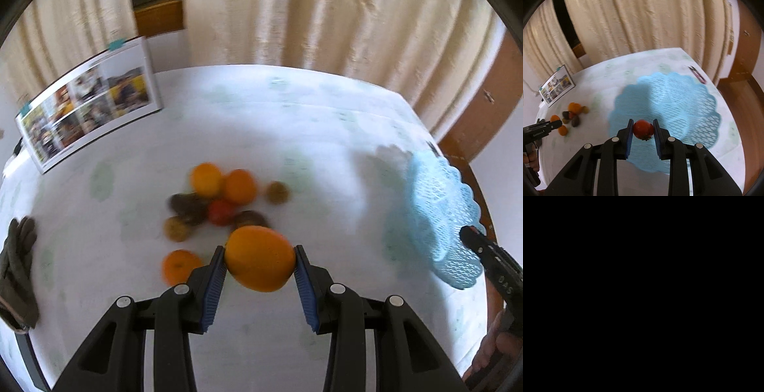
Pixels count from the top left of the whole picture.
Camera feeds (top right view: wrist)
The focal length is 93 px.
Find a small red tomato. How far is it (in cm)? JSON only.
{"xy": [643, 129], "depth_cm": 10.4}
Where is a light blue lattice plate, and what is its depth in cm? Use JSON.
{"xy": [681, 96], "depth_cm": 21.3}
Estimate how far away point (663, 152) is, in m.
0.065
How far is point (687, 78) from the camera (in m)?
0.195
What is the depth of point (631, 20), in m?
0.463
